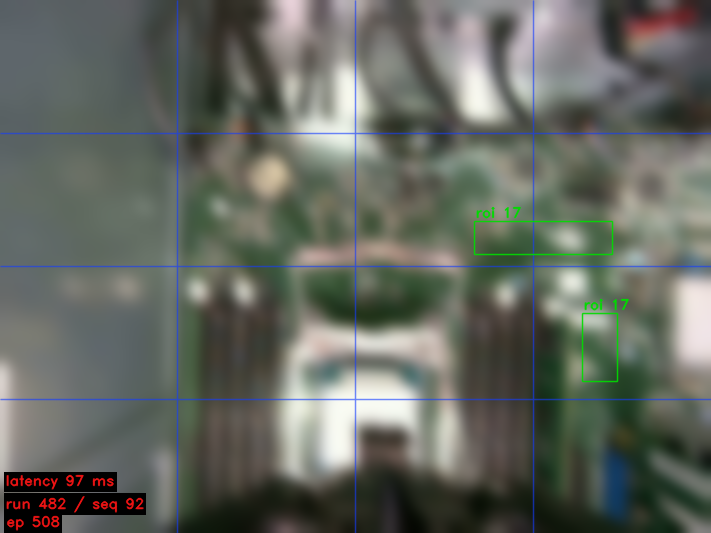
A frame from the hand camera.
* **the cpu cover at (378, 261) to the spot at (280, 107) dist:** 93 mm
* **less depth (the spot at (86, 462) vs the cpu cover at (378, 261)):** the spot at (86, 462)
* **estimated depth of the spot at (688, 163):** 207 mm
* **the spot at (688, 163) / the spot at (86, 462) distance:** 279 mm
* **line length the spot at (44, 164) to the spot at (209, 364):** 115 mm
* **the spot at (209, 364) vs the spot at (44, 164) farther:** the spot at (209, 364)
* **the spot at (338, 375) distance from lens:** 202 mm
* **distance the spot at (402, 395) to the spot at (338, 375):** 31 mm
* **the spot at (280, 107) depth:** 222 mm
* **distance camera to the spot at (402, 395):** 200 mm
